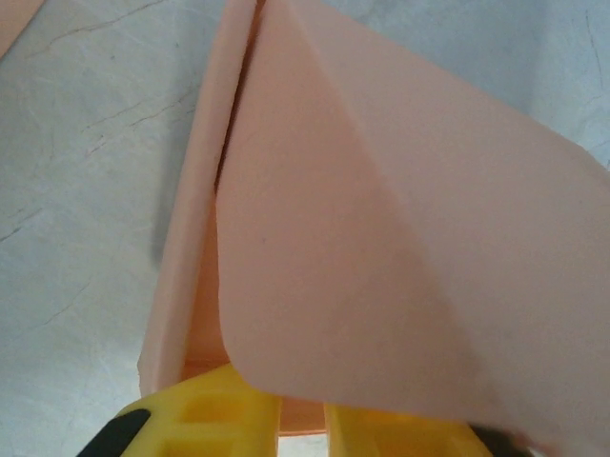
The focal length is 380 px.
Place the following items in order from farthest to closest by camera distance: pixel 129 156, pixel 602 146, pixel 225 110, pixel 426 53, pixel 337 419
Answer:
1. pixel 602 146
2. pixel 426 53
3. pixel 129 156
4. pixel 225 110
5. pixel 337 419

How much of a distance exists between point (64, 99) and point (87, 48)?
0.060ft

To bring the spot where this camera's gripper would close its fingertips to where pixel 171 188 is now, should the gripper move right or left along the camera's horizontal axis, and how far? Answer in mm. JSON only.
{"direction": "left", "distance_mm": 45}

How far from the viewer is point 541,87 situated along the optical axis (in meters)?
0.199

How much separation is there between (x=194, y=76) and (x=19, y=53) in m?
0.051

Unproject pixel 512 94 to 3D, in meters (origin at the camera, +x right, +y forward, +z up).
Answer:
(0.109, 0.191, 0.070)

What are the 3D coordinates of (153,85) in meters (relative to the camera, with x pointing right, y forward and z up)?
(-0.049, 0.125, 0.049)

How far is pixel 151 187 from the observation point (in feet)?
0.409

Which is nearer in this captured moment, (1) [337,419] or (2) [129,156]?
(1) [337,419]

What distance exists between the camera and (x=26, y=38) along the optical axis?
0.364 ft

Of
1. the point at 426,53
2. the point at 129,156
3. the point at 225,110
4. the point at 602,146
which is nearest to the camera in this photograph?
the point at 225,110

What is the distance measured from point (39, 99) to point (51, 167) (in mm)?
21

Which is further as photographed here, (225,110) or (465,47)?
(465,47)

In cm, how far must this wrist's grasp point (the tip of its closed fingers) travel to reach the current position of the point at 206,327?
4.3

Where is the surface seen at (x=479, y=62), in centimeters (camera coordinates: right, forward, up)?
(8.8, 18.2, 8.2)

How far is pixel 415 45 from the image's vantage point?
166 millimetres

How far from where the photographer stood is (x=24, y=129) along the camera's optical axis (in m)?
0.111

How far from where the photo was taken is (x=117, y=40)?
4.74 inches

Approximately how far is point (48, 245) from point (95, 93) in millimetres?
50

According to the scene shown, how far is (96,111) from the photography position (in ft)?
0.388

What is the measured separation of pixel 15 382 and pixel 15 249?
0.039 meters

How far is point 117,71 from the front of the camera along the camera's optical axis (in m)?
0.120

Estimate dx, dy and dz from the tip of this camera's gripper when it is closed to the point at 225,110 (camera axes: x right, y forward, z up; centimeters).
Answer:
(-2.1, 0.9, 6.8)

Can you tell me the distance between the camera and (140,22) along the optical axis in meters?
0.123

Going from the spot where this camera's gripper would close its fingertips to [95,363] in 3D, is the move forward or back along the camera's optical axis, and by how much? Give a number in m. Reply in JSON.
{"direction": "forward", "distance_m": 0.026}

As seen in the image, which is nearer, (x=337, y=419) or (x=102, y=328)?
(x=337, y=419)

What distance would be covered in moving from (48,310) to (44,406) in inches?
1.15
